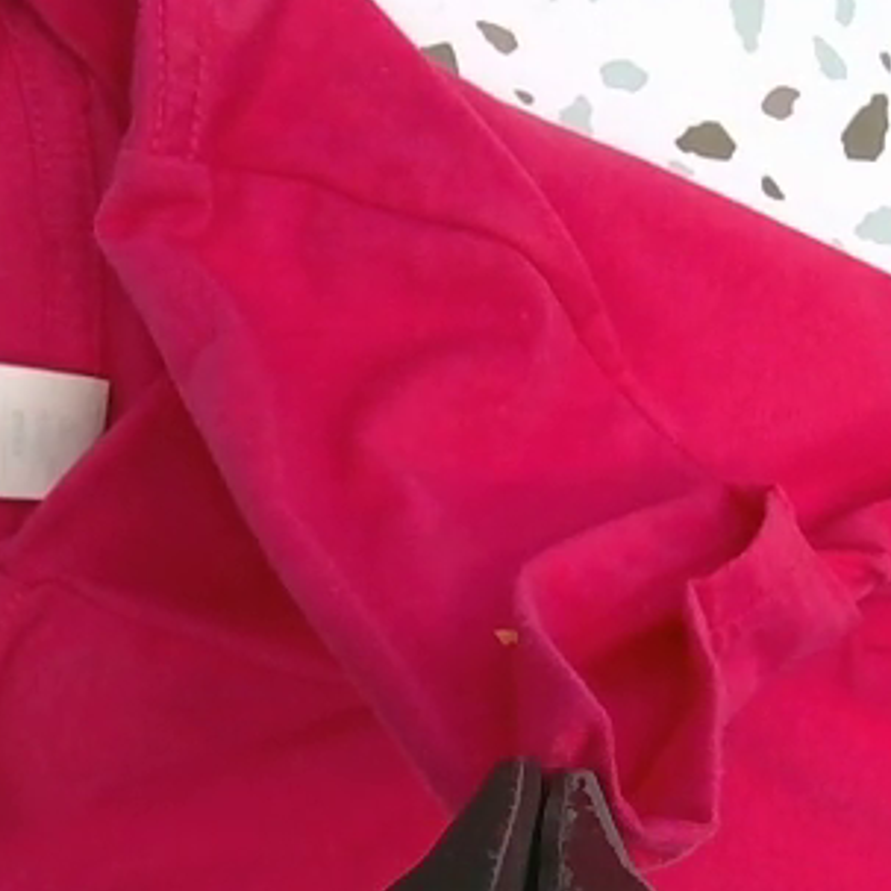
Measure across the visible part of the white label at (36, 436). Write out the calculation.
Real size ≈ 2.6 cm
Endpoints: (28, 498), (46, 370)
Size in pixels = √((46 - 28)² + (498 - 370)²) = 129 px
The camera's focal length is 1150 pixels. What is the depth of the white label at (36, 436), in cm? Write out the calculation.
Distance from the camera = focal length × real size / size in pixels = 1150 × 2.6 / 129 = 23.2 cm
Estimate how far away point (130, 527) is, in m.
0.23
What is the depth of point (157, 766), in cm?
24.5
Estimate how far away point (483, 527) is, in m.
0.25
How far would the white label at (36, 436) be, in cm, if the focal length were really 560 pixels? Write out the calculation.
Distance from the camera = focal length × real size / size in pixels = 560 × 2.6 / 129 = 11.3 cm
